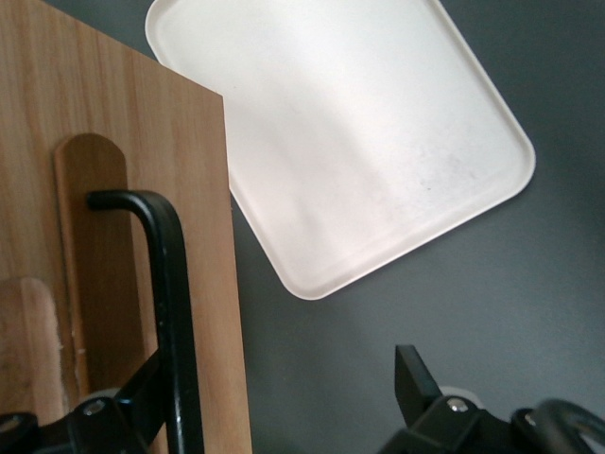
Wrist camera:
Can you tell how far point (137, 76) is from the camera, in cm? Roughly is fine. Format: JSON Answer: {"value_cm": 16}
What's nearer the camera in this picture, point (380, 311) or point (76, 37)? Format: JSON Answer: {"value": "point (76, 37)"}
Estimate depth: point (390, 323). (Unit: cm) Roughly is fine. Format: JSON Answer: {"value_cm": 38}
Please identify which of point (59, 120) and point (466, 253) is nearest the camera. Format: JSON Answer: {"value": "point (59, 120)"}
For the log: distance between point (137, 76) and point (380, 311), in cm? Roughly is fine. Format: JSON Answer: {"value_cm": 31}
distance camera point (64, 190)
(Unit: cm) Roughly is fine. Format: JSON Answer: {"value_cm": 13}
